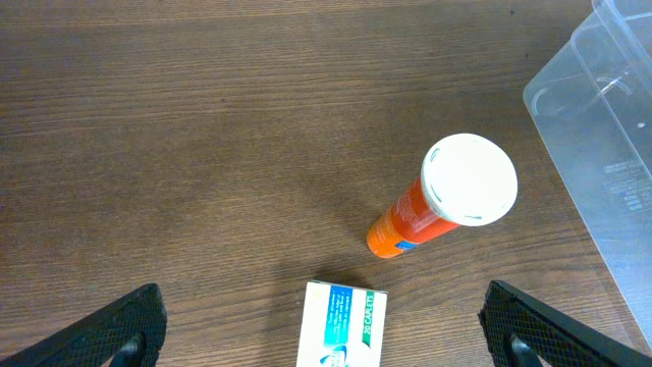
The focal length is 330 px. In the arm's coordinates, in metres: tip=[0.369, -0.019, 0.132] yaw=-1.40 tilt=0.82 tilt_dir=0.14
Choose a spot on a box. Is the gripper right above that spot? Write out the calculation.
Box: at (342, 324)
Going straight down, the gripper lands at: (318, 305)
Error right in the image ≈ 0.015 m
Error up in the image ≈ -0.011 m
Image right, in the arm's axes = (cos(yaw), sin(yaw)) = (cos(-1.40), sin(-1.40)) = (0.170, -0.985)
Image up, in the arm's axes = (-sin(yaw), cos(yaw)) = (0.985, 0.170)
Move = error right × image right + error up × image up = 0.015 × (0.170, -0.985) + (-0.011) × (0.985, 0.170) = (-0.008, -0.017) m
New position = tip + move = (0.369, -0.019) + (-0.008, -0.017) = (0.361, -0.036) m
Length of the move = √((-0.008)² + (-0.017)²) = 0.019 m
Lined up (within 0.02 m)? 0.019 < 0.02, so yes
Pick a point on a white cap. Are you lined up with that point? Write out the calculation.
White cap: at (470, 184)
Going straight down, the gripper lands at: (318, 305)
Error right in the image ≈ 0.051 m
Error up in the image ≈ 0.039 m
Image right, in the arm's axes = (cos(yaw), sin(yaw)) = (cos(-1.40), sin(-1.40)) = (0.170, -0.985)
Image up, in the arm's axes = (-sin(yaw), cos(yaw)) = (0.985, 0.170)
Move = error right × image right + error up × image up = 0.051 × (0.170, -0.985) + 0.039 × (0.985, 0.170) = (0.047, -0.044) m
New position = tip + move = (0.369, -0.019) + (0.047, -0.044) = (0.416, -0.063) m
Length of the move = √(0.047² + (-0.044)²) = 0.064 m
Lined up (within 0.02 m)? 0.064 ≥ 0.02, so no
